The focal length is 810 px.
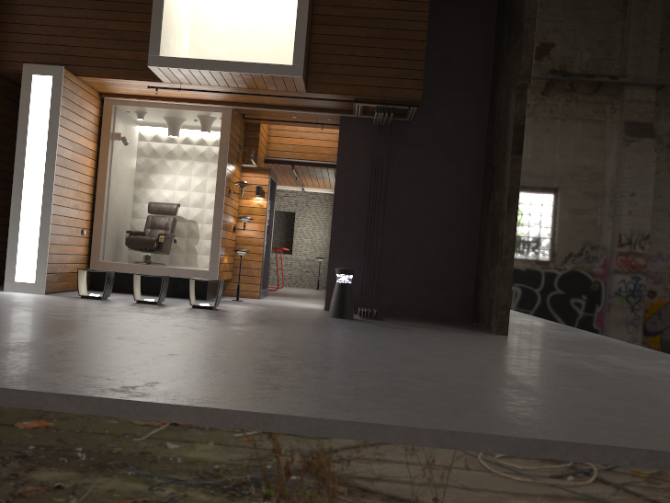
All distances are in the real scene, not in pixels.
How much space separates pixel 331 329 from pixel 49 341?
386 centimetres

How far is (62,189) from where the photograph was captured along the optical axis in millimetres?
11142

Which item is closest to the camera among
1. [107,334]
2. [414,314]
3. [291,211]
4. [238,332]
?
[107,334]

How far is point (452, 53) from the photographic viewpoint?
41.5 feet

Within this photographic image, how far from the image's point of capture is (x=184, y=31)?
1168cm

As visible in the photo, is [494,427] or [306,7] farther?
[306,7]

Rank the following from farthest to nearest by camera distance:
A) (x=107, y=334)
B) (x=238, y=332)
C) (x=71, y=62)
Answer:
(x=71, y=62) → (x=238, y=332) → (x=107, y=334)

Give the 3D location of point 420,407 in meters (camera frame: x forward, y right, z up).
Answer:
(4.52, 0.47, -0.86)

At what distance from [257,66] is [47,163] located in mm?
3146

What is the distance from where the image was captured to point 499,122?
11625 mm

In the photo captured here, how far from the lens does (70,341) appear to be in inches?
237

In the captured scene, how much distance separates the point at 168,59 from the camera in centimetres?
1034

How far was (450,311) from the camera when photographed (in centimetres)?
1258

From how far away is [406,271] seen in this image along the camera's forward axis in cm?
1260

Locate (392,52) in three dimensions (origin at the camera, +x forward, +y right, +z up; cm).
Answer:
(1124, 79, 273)

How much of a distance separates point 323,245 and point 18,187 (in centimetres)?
1195

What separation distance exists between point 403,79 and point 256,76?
2093 mm

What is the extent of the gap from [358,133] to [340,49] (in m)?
1.72

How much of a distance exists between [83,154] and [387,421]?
29.8 ft

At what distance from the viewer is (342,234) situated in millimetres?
12622

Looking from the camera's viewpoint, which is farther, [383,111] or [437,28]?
[437,28]

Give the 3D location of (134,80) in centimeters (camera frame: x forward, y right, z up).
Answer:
(1129, -281, 240)

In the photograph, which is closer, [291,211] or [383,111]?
[383,111]
